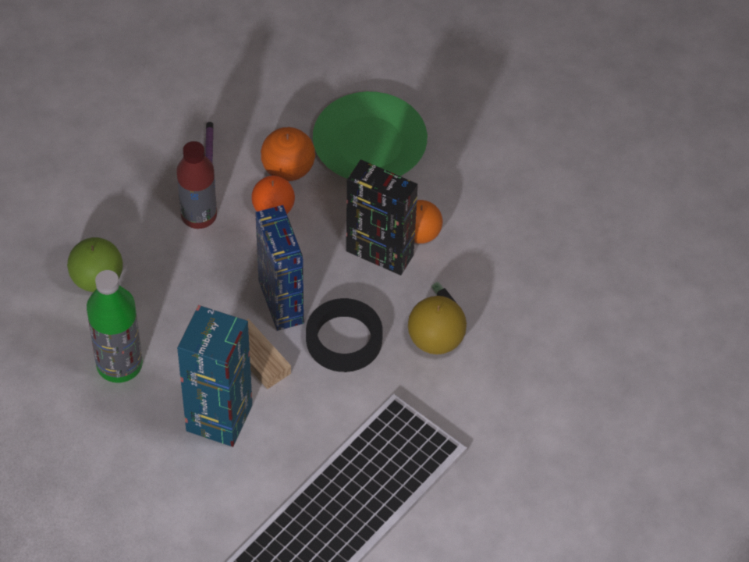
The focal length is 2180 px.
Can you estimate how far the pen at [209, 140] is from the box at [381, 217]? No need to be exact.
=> 0.3 m
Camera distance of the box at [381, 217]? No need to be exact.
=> 3.0 m
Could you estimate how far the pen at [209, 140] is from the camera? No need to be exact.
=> 3.2 m
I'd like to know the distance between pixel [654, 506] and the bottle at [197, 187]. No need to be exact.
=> 0.8 m
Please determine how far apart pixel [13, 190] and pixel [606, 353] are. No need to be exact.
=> 0.9 m
